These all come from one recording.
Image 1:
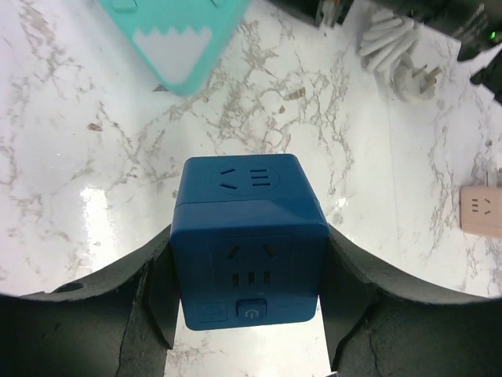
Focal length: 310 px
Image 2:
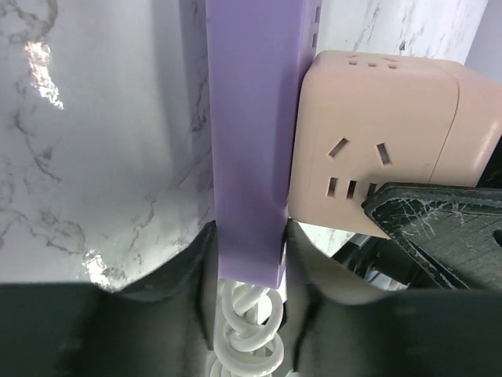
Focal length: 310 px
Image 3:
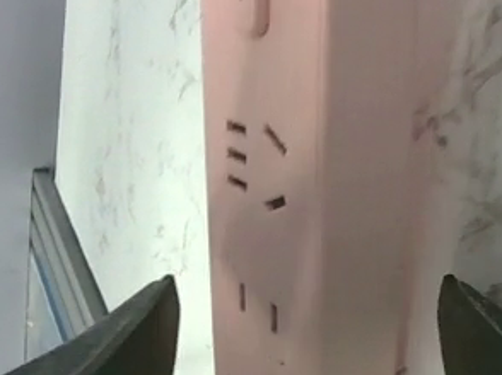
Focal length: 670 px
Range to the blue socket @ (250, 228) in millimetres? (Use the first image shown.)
approx. 109 mm
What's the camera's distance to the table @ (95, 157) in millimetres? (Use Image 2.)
approx. 107 mm
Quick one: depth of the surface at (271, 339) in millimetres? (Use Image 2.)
approx. 168 mm
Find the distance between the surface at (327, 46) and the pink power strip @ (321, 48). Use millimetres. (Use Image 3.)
approx. 1 mm
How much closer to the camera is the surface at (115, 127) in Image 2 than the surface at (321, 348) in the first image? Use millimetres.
216 mm
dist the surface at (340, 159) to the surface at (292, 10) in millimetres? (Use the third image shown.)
approx. 28 mm
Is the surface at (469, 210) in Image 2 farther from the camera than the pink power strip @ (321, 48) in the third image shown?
nope
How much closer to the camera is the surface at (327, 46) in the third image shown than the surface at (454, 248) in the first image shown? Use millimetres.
267 mm
